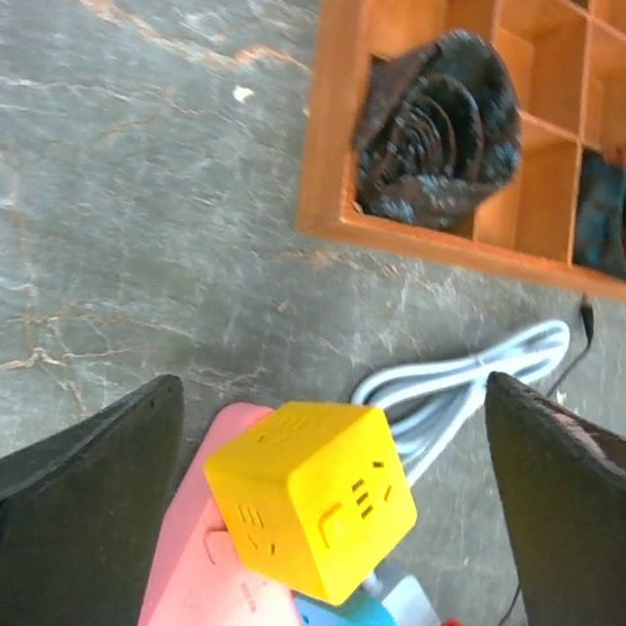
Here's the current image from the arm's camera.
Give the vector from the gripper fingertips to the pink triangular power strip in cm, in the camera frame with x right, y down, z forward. (-5.6, 10.1, 9.3)
